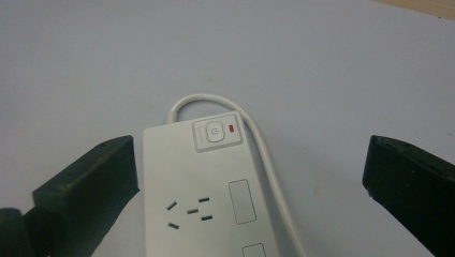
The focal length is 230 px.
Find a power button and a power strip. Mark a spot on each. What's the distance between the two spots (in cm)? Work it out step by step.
Power button: pixel (215, 134), depth ≈ 18.9 cm
Power strip: pixel (207, 216), depth ≈ 16.0 cm
Difference across the image ≈ 5.6 cm
Depth difference = 18.9 − 16.0 = 2.9 cm
Straight-line distance = √(difference across the image² + depth difference²) = √(5.6² + 2.9²) = 6.3 cm
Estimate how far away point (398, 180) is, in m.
0.074
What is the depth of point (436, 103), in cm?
22.4
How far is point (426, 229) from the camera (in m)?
0.068
